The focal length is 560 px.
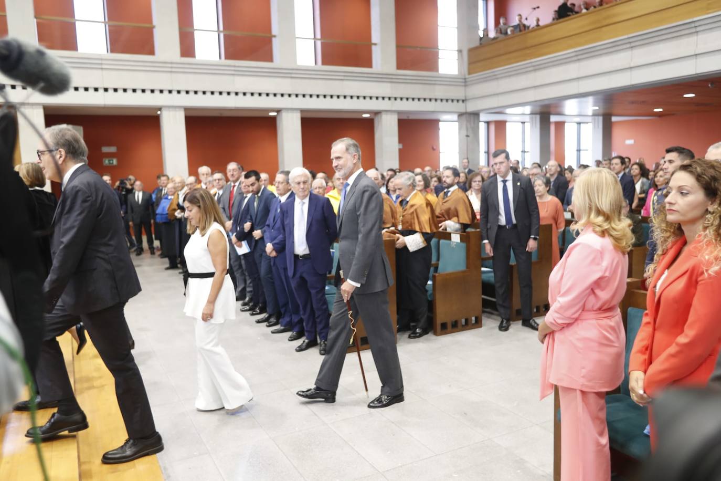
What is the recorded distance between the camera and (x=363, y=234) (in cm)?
363

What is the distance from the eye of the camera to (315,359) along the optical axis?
192 inches

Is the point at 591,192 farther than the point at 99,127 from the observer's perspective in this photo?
No

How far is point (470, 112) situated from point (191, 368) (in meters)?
13.2

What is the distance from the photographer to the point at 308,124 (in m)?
17.1

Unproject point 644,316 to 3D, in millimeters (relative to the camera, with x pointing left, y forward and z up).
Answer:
(-1154, 2281, -310)

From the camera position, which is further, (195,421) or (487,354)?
(487,354)

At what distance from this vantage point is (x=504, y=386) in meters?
4.12

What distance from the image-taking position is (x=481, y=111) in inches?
631

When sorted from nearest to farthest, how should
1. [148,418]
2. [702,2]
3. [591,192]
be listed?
[591,192] < [148,418] < [702,2]

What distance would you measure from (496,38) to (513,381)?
43.1 feet

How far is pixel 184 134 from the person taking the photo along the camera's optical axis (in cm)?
1308

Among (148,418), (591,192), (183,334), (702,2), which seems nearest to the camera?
(591,192)

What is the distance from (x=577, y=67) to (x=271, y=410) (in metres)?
11.4

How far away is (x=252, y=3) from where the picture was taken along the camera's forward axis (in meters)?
15.5

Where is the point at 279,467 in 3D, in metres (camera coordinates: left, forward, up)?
(0.45, 3.08, -1.24)

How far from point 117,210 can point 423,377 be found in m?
2.54

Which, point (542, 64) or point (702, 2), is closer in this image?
point (702, 2)

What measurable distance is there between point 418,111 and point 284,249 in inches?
446

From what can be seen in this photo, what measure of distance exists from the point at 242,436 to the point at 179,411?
0.67 m

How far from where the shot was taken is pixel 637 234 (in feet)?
18.0

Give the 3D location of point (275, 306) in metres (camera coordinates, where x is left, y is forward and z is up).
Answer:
(0.93, 6.09, -0.72)

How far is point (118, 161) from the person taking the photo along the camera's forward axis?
1509 cm
